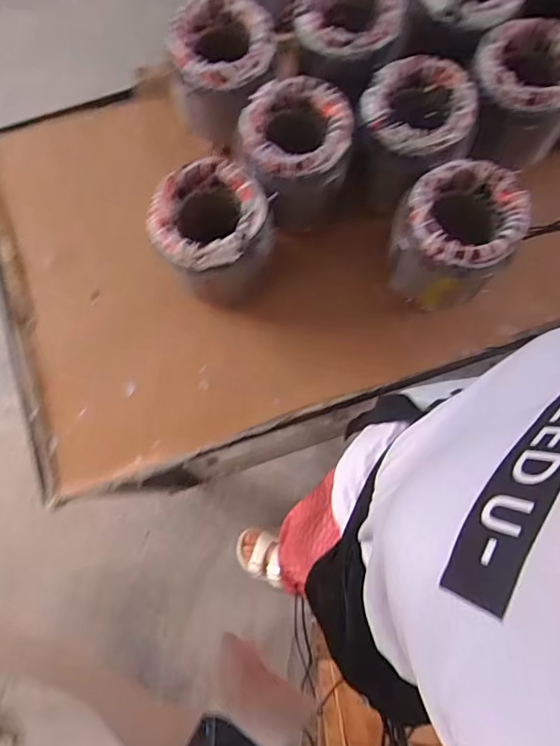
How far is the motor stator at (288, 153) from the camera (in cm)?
65.8
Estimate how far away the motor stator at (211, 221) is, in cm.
64.3
